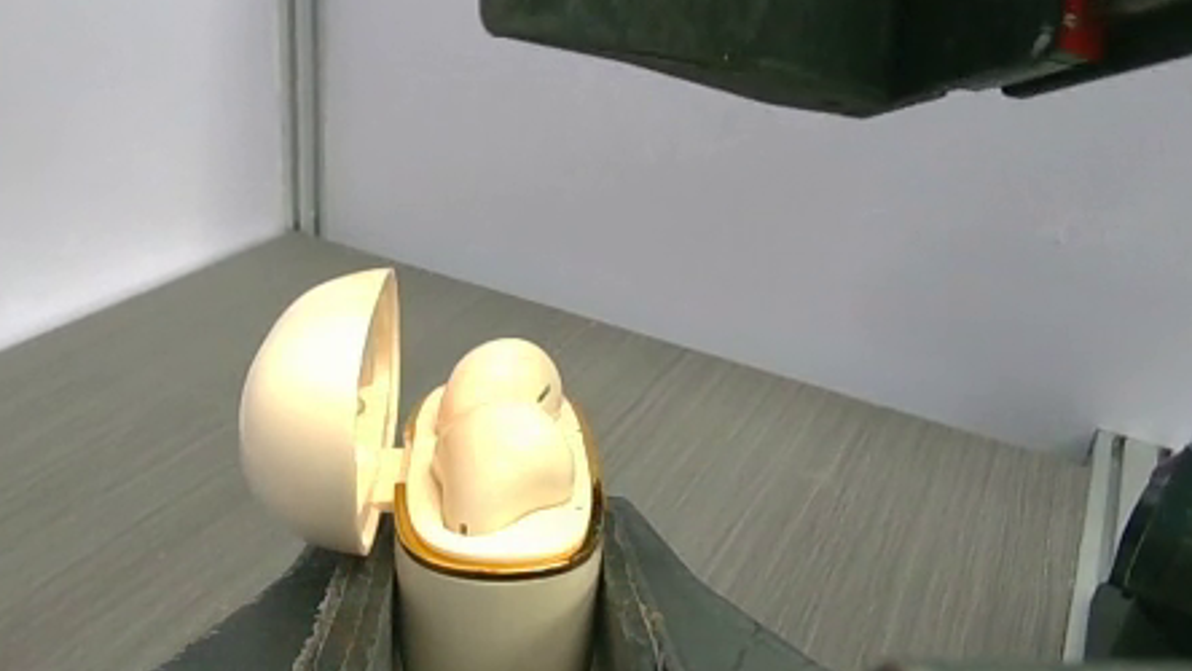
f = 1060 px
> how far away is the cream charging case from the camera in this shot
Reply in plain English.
Along the camera's viewing axis, the cream charging case is 10.4cm out.
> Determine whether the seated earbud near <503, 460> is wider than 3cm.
No.
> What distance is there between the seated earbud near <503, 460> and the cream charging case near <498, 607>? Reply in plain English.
Measured point to point, the seated earbud near <503, 460> and the cream charging case near <498, 607> are 1.5cm apart.
